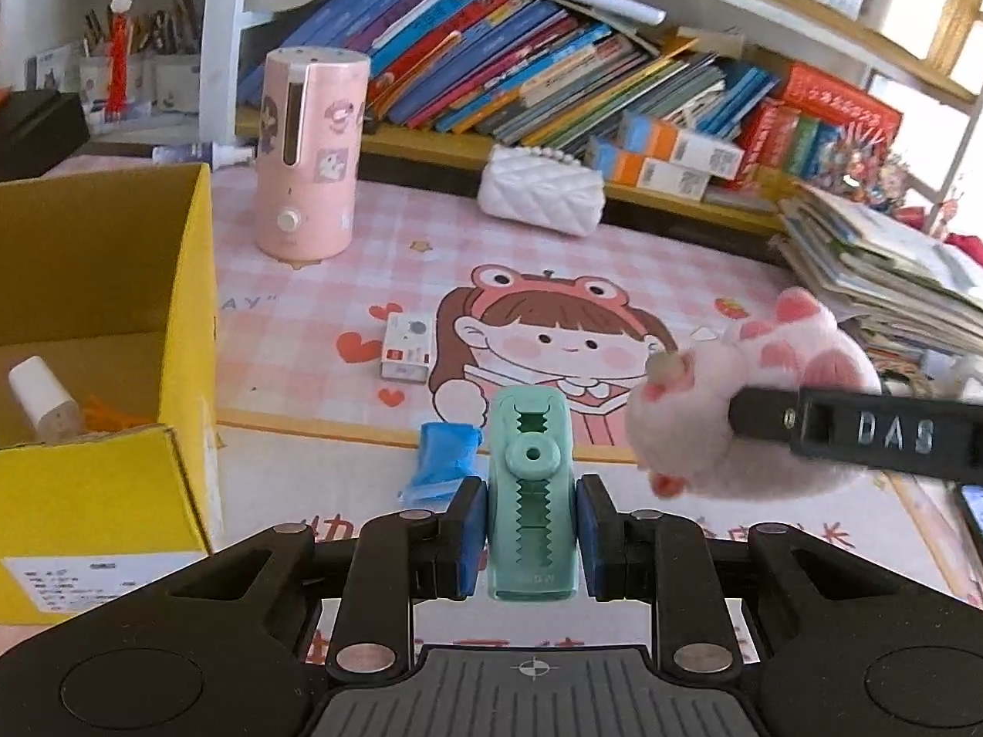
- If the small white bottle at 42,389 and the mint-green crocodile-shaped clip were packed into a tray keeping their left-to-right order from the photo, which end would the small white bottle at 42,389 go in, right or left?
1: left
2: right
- 1: left
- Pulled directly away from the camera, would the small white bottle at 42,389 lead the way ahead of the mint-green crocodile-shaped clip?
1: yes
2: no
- 1: yes
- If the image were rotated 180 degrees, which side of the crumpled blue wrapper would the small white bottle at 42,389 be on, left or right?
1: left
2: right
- 2: right
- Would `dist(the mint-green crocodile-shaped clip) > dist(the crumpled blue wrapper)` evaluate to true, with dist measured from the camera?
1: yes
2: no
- 2: no
